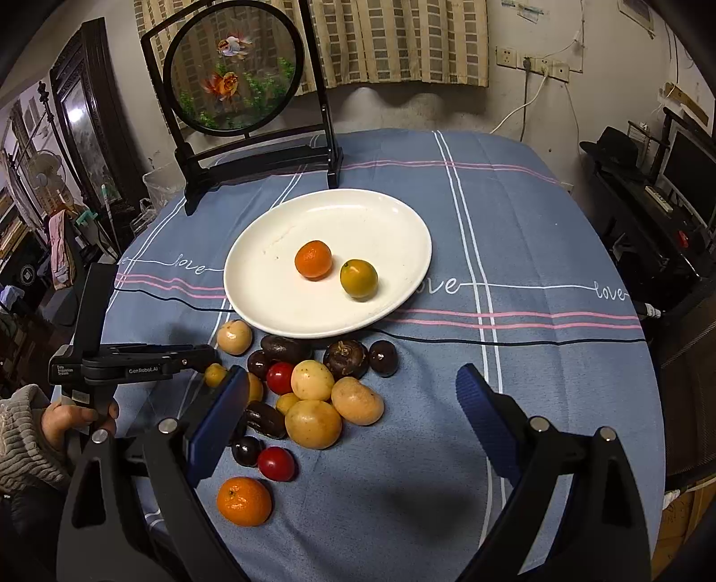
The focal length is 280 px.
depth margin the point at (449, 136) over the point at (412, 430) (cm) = 33
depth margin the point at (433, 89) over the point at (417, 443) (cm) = 64
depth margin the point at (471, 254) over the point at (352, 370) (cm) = 8
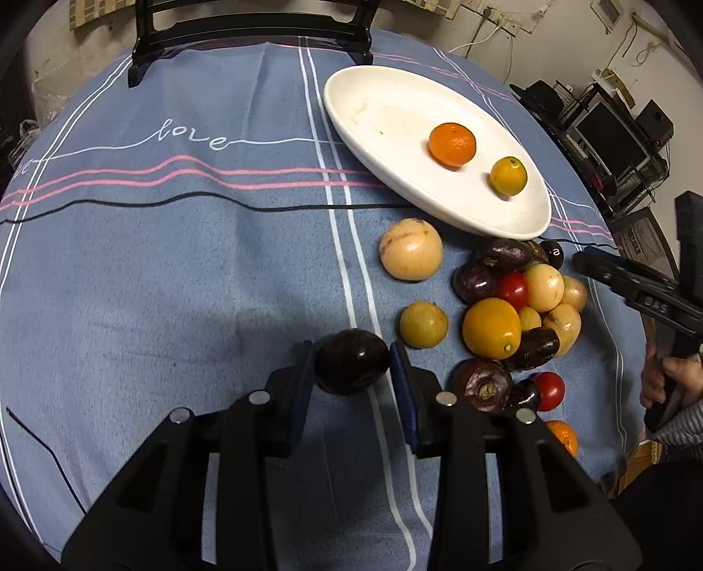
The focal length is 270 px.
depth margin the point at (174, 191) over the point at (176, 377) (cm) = 4
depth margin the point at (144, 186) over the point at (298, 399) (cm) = 6
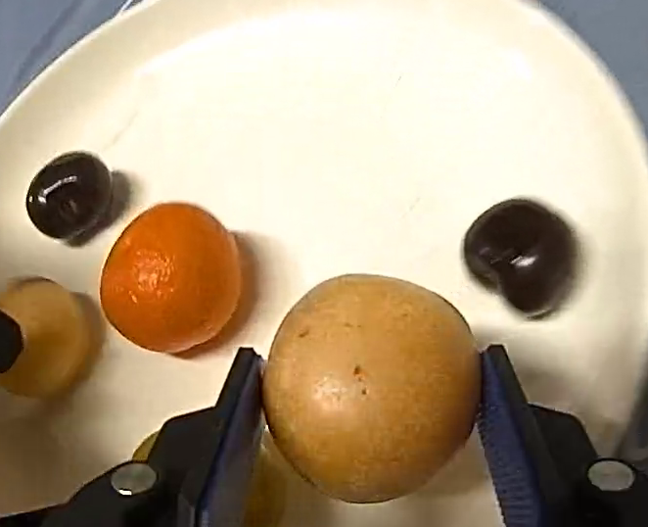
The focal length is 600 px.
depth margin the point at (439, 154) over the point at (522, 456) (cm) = 11
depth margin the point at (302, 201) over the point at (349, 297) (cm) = 9
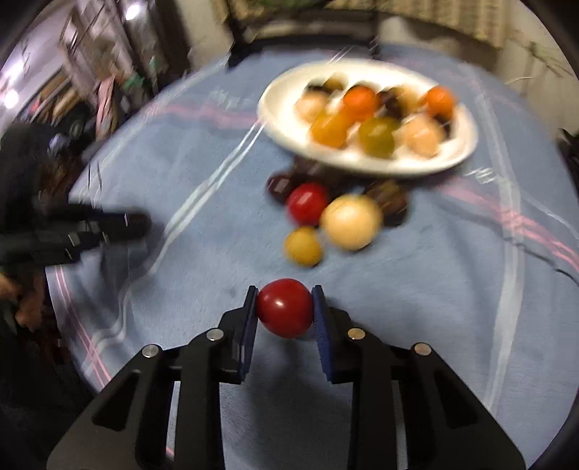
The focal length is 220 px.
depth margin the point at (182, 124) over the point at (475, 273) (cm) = 17
